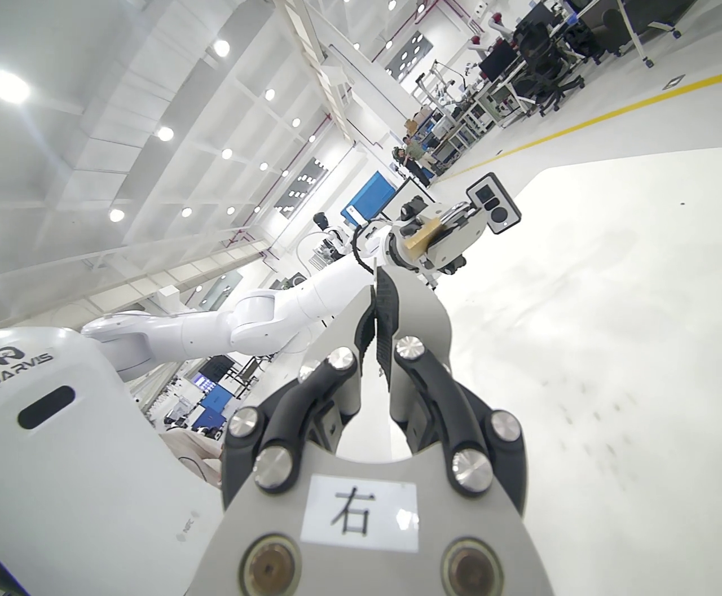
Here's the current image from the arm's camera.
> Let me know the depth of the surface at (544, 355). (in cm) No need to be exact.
I'd say 31 cm.
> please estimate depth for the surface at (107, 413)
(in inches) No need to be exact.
Depth: 13 in.
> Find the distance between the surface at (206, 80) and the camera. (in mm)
3100 mm, roughly.
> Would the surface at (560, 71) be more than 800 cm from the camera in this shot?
No.
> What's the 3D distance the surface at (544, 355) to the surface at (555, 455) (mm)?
Estimated: 113 mm.
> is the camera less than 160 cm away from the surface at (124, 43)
No.
